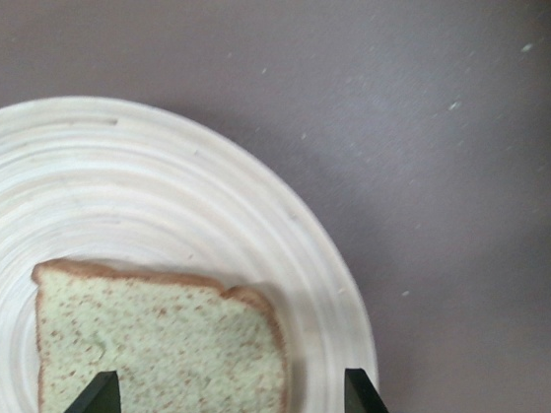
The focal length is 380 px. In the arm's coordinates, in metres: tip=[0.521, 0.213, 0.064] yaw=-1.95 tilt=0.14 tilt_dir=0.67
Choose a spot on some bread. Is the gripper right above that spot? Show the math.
Bread: at (197, 350)
Spot straight below the gripper: (241, 356)
Gap right in the picture ≈ -0.023 m
Gap up in the picture ≈ 0.003 m
Picture right, in the arm's axes = (cos(yaw), sin(yaw)) = (cos(-1.95), sin(-1.95)) = (-0.370, -0.929)
Picture up, in the arm's axes = (-sin(yaw), cos(yaw)) = (0.929, -0.370)
Move = gap right × picture right + gap up × picture up = -0.023 × (-0.370, -0.929) + 0.003 × (0.929, -0.370) = (0.011, 0.020) m
New position = tip + move = (0.521, 0.213) + (0.011, 0.020) = (0.532, 0.233) m
Length of the move = √(0.011² + 0.020²) = 0.023 m
Lined up (within 0.02 m)? 0.023 ≥ 0.02, so no
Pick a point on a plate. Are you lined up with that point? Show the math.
Plate: at (81, 177)
Spot straight below the gripper: (241, 356)
Gap right in the picture ≈ -0.085 m
Gap up in the picture ≈ 0.091 m
Picture right, in the arm's axes = (cos(yaw), sin(yaw)) = (cos(-1.95), sin(-1.95)) = (-0.370, -0.929)
Picture up, in the arm's axes = (-sin(yaw), cos(yaw)) = (0.929, -0.370)
Move = gap right × picture right + gap up × picture up = -0.085 × (-0.370, -0.929) + 0.091 × (0.929, -0.370) = (0.116, 0.045) m
New position = tip + move = (0.521, 0.213) + (0.116, 0.045) = (0.637, 0.258) m
Length of the move = √(0.116² + 0.045²) = 0.124 m
Lined up (within 0.02 m)? 0.124 ≥ 0.02, so no
